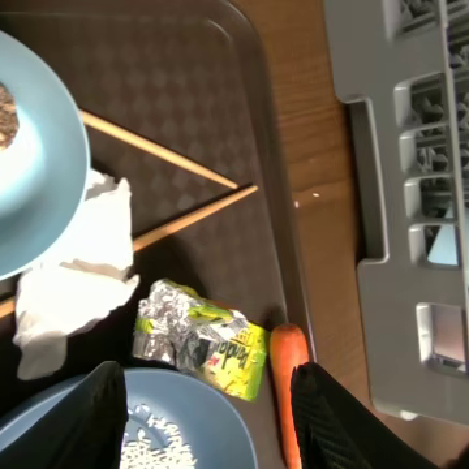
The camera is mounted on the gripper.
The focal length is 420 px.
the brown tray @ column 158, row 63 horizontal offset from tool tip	0.04 m to the left
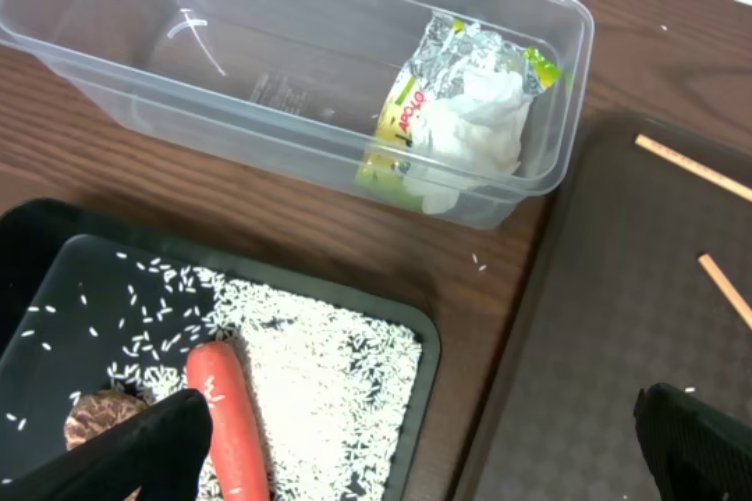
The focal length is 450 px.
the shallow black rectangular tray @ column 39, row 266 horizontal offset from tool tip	0.25 m to the left
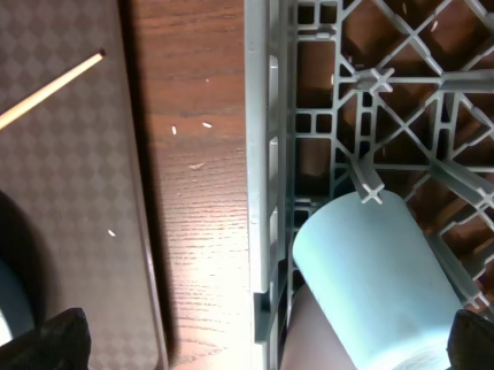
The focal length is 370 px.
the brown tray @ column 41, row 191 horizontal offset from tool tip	0.19 m to the left
